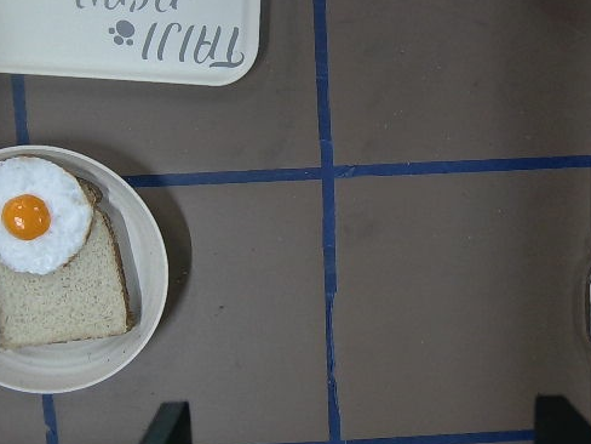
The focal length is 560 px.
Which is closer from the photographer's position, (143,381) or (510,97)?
(510,97)

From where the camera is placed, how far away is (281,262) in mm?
473

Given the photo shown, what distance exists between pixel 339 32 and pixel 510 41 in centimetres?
13.8

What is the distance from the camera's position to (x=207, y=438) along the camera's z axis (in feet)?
1.630

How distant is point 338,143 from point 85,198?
0.669 ft

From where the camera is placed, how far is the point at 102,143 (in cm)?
46.1

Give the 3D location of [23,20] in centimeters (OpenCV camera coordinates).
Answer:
(-21.3, -15.8, 44.6)

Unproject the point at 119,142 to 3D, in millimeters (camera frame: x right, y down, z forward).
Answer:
(-143, -64, 461)

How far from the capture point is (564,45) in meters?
0.443

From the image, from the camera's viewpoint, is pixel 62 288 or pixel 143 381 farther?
pixel 143 381

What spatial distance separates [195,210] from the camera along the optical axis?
468 mm

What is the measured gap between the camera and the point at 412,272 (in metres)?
0.472

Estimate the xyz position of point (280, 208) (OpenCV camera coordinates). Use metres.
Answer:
(-0.012, -0.012, 0.467)

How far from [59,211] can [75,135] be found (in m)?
0.065

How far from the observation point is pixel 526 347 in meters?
0.481

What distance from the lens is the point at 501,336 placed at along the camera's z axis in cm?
47.9

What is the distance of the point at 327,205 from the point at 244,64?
0.431 ft

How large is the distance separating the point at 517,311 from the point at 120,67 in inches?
15.15

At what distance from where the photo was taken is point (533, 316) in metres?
0.477

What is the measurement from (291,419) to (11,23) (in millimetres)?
396
